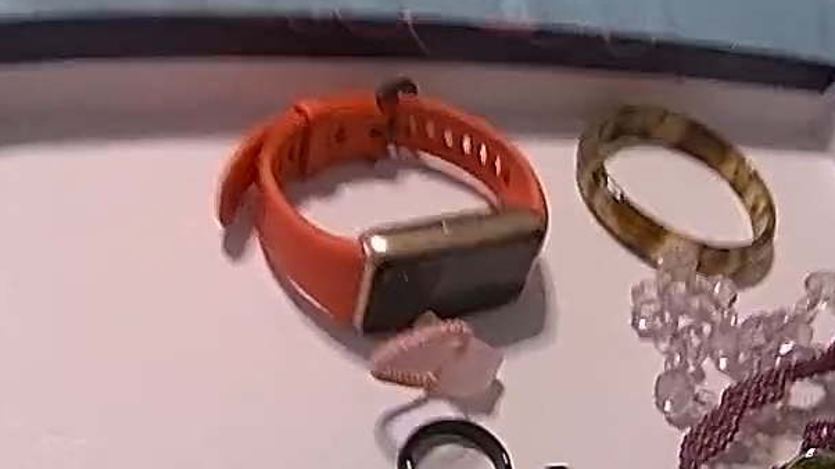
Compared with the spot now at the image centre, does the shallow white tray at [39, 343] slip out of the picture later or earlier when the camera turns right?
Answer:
earlier
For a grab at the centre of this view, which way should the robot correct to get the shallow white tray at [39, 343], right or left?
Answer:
left
